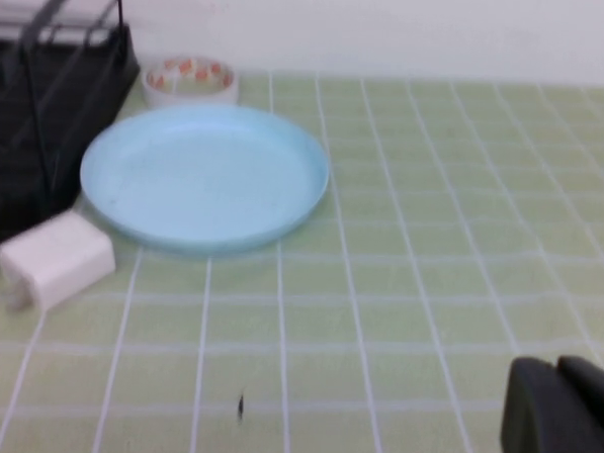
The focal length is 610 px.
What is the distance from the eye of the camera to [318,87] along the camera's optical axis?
2.109 feet

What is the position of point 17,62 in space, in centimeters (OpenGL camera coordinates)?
(-16.9, 9.8, -37.1)

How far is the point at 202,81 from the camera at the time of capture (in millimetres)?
624

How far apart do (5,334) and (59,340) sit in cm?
3.2

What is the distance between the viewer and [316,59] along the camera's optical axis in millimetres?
664

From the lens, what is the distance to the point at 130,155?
518 mm

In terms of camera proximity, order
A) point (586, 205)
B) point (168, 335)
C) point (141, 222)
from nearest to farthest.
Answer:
point (168, 335) < point (141, 222) < point (586, 205)

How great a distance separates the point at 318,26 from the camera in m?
0.644

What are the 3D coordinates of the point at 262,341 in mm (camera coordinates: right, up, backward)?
(-24, -71, -376)

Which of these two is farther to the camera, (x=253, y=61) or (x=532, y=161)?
(x=253, y=61)

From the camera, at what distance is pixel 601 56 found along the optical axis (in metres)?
0.681

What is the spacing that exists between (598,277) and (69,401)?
0.363 m

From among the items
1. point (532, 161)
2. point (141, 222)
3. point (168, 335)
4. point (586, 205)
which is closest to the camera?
point (168, 335)

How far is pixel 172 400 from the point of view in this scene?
0.340 metres

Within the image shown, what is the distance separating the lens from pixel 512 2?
64.1 cm

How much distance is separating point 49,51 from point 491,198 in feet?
1.471

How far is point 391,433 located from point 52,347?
0.201m

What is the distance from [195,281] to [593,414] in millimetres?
338

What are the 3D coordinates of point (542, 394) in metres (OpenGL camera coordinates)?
(0.039, -0.027, -0.098)

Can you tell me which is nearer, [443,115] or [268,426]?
[268,426]

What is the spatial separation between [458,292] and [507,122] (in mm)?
260

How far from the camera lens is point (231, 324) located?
0.385 m

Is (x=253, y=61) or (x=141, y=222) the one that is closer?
(x=141, y=222)
